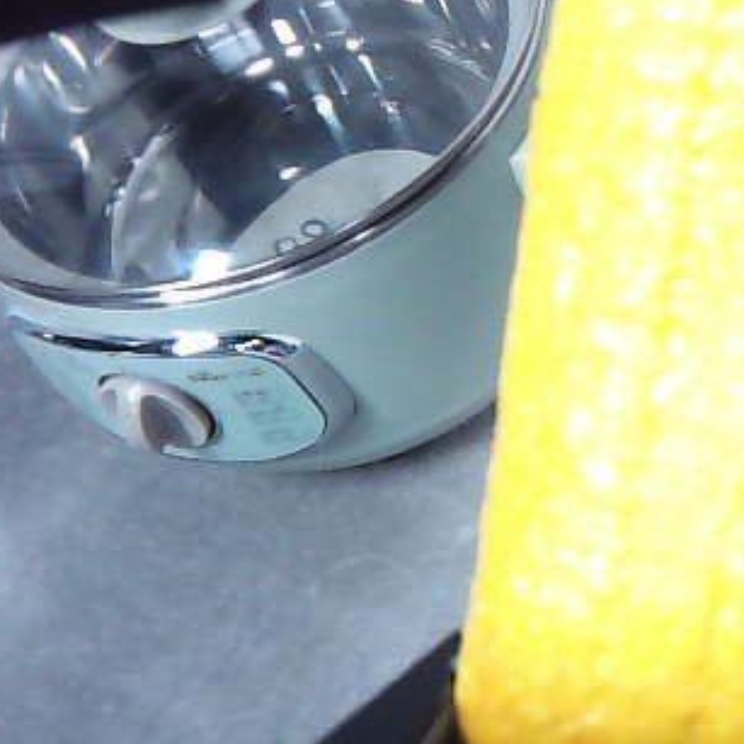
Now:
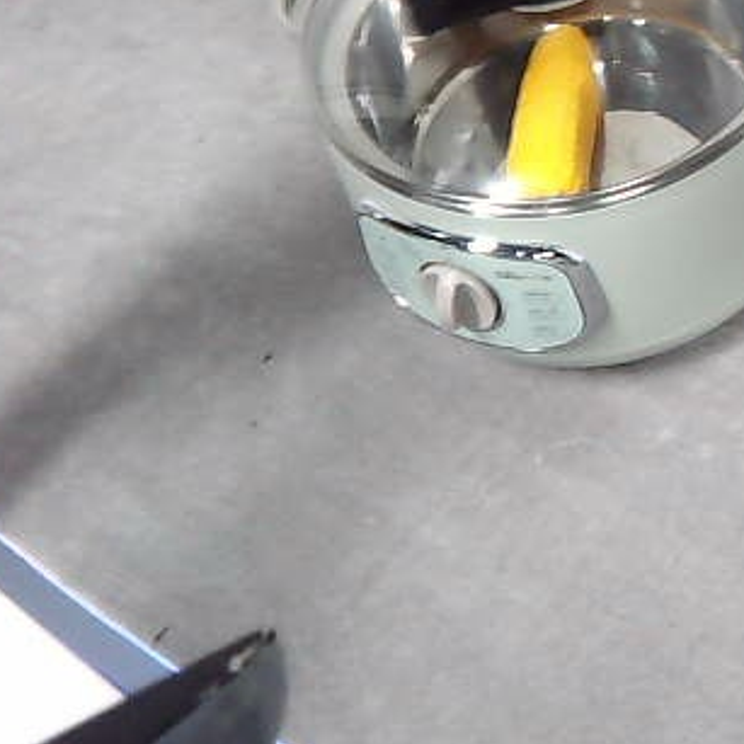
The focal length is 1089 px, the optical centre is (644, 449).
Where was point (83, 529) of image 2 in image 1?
out of view
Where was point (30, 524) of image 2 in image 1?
out of view
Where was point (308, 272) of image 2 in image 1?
[13, 403]
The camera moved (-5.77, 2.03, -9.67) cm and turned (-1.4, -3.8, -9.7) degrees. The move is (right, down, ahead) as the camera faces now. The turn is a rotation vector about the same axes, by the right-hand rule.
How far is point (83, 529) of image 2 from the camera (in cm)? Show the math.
Match in image 1: out of view, so can't triangulate
Depth by eye ≈ 55.6 cm
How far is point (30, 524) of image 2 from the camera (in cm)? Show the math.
Match in image 1: out of view, so can't triangulate
Depth by eye ≈ 56.1 cm
